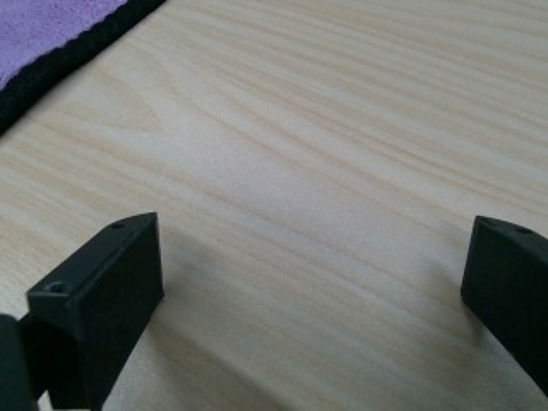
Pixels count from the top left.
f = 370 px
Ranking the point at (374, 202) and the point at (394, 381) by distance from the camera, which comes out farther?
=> point at (374, 202)
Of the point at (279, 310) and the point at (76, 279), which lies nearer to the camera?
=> point at (76, 279)
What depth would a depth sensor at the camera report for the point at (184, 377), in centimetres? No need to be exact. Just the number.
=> 9
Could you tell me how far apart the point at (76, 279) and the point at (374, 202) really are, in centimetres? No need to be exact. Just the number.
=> 8
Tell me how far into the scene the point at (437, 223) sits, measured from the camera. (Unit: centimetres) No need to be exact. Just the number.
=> 11
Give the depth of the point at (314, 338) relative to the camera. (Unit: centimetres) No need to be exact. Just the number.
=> 10
